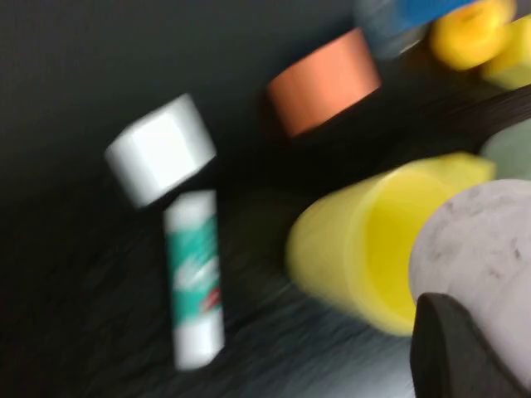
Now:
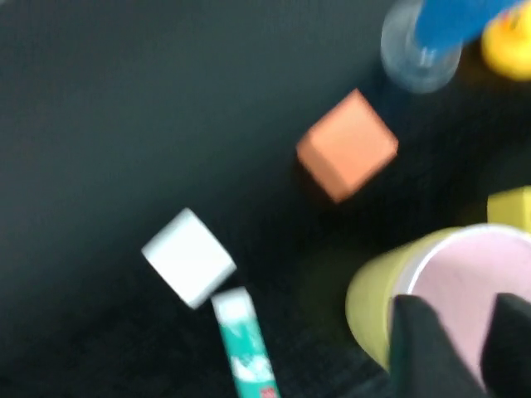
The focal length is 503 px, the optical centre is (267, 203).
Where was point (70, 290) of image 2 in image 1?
[10, 169]
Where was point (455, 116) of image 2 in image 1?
[404, 89]
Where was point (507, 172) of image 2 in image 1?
[435, 148]
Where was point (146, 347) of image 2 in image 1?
[87, 244]
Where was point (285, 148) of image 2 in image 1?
[257, 77]
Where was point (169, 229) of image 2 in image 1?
[130, 128]
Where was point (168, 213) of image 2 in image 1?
[131, 112]
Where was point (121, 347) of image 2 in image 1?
[60, 240]
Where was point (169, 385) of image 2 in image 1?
[107, 287]
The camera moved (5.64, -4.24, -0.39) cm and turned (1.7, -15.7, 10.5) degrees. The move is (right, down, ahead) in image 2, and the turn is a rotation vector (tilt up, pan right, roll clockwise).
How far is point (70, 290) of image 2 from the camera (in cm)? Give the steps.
In image 1: (10, 169)
Lens distortion: small
With the camera's turn undone = (10, 169) rotated by (-1.7, 15.7, -10.5) degrees = (165, 218)
Parallax in x = 165 - 70 = 95 px
Pixels from centre = 165 - 267 = -102 px
Depth = (focal length * move right - pixels from centre * move ahead) / parallax = (503 * 5.64 - (-102) * (-0.39)) / 95 = (2836.92 - 39.78) / 95 = 2797.14 / 95 = 29.4 cm
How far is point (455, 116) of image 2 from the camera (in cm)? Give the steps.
In image 1: (404, 89)
Lens distortion: small
With the camera's turn undone = (404, 89) rotated by (-1.7, 15.7, -10.5) degrees = (540, 53)
Parallax in x = 540 - 455 = 85 px
Pixels from centre = 540 - 267 = 273 px
Depth = (focal length * move right - pixels from centre * move ahead) / parallax = (503 * 5.64 - 273 * (-0.39)) / 85 = (2836.92 - (-106.47)) / 85 = 2943.39 / 85 = 34.6 cm
